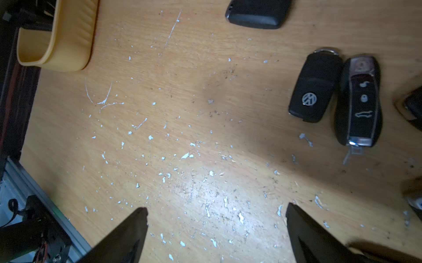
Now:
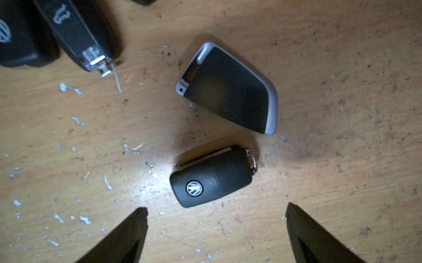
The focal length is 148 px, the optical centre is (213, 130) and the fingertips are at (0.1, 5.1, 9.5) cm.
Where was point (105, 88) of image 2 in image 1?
[332, 154]
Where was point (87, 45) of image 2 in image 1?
[362, 135]
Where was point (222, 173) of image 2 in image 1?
out of view
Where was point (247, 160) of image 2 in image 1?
out of view
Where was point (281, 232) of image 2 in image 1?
out of view
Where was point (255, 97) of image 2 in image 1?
out of view
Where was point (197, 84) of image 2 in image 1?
out of view
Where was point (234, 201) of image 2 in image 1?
out of view
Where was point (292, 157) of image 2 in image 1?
out of view
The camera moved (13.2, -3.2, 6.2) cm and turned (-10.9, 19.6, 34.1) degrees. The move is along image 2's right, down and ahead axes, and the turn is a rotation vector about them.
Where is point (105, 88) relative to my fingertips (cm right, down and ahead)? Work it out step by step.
In image 1: (332, 154)
Lens distortion: small
With the camera's turn undone = (332, 154) rotated by (10.9, -19.6, -34.1) degrees = (255, 79)
Disparity in x = 255 - 105 = 150 px
Pixels from centre = 255 - 213 = 42 px
Depth = (focal length × move right - pixels from centre × move ahead) / disparity = (148 × 13.2 - 42 × 6.2) / 150 = (1953.6 - 260.4) / 150 = 1693.2 / 150 = 11.3 cm
Right of the camera ≈ -8.3 cm
Down from the camera ≈ -3.0 cm
Offset = (right, down, depth) - fingertips = (-8.3, -3.0, 11.3) - (0.1, 5.1, 9.5) = (-8.4, -8.1, 1.8) cm
Between the fingers? no
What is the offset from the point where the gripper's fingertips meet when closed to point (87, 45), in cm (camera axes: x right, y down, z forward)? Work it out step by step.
In image 1: (362, 135)
Lens distortion: small
With the camera's turn undone = (362, 135) rotated by (10.9, -19.6, -34.1) degrees = (266, 52)
Disparity in x = 266 - 87 = 179 px
Pixels from centre = 266 - 213 = 53 px
Depth = (focal length × move right - pixels from centre × move ahead) / disparity = (148 × 13.2 - 53 × 6.2) / 179 = (1953.6 - 328.6) / 179 = 1625 / 179 = 9.1 cm
Right of the camera ≈ -7.8 cm
Down from the camera ≈ -4.9 cm
Offset = (right, down, depth) - fingertips = (-7.8, -4.9, 9.1) - (0.1, 5.1, 9.5) = (-7.9, -10.0, -0.4) cm
Between the fingers? no
